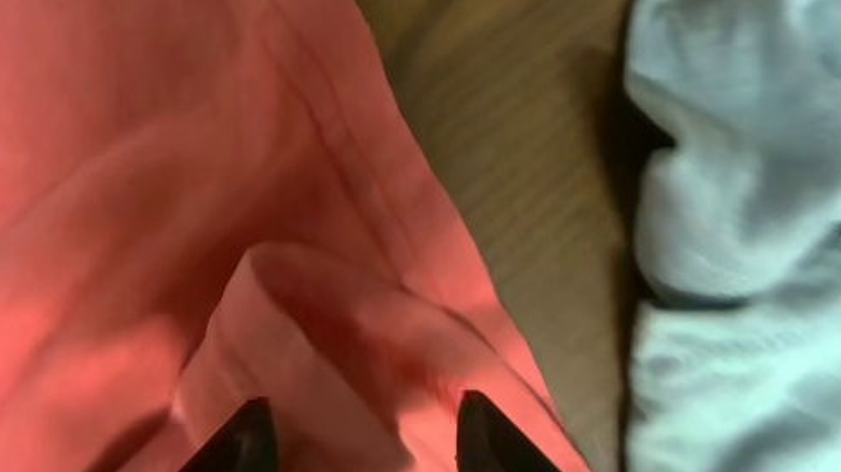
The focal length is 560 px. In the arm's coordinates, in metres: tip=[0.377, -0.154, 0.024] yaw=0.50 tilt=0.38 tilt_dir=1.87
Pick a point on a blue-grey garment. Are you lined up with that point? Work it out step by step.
Blue-grey garment: pixel (773, 60)
Going straight down, the gripper lands at: (353, 395)
Error right in the picture ≈ 0.083 m
Error up in the picture ≈ 0.070 m
Picture right, in the arm's axes = (cos(yaw), sin(yaw)) = (cos(0.50), sin(0.50)) = (0.878, 0.479)
Picture up, in the arm's axes = (-sin(yaw), cos(yaw)) = (-0.479, 0.878)
Move = error right × picture right + error up × picture up = 0.083 × (0.878, 0.479) + 0.070 × (-0.479, 0.878) = (0.039, 0.101) m
Goal = tip + move = (0.377, -0.154) + (0.039, 0.101) = (0.416, -0.053) m
Distance to move = √(0.039² + 0.101²) = 0.108 m
Lined up (within 0.02 m)? 0.108 ≥ 0.02, so no
